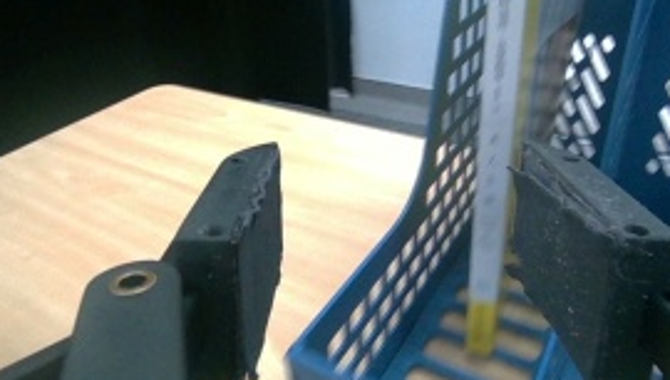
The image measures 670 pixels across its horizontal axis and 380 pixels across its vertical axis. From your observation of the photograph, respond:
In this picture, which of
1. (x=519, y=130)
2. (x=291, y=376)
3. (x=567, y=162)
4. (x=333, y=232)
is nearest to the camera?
(x=567, y=162)

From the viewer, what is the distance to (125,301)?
0.06 meters

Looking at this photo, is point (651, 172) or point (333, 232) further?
point (333, 232)

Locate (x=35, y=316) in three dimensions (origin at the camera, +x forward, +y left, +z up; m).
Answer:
(0.360, 0.193, -0.081)

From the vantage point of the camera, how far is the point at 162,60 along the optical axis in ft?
5.31

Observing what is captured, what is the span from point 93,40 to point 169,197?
1138mm

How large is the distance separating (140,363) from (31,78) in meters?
1.46

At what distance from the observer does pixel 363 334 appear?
10.10 inches

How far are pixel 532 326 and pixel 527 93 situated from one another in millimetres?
152

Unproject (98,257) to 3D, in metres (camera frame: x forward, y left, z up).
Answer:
(0.406, 0.174, -0.049)

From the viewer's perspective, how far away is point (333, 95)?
2153mm

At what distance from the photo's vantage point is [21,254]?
0.42 m

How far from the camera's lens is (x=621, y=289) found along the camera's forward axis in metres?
0.07

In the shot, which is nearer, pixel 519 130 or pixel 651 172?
pixel 519 130

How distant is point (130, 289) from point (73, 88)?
1510mm

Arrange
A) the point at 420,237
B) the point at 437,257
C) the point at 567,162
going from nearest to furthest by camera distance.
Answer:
the point at 567,162 < the point at 420,237 < the point at 437,257

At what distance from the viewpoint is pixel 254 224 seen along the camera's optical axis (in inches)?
3.09

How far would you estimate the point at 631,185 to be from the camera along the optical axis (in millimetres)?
355

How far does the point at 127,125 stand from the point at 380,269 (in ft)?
1.44

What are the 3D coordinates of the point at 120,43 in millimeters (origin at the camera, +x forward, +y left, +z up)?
(1480, 591, 405)

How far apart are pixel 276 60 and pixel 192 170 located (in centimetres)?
117.7

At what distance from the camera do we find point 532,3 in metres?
0.20

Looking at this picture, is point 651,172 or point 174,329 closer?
point 174,329
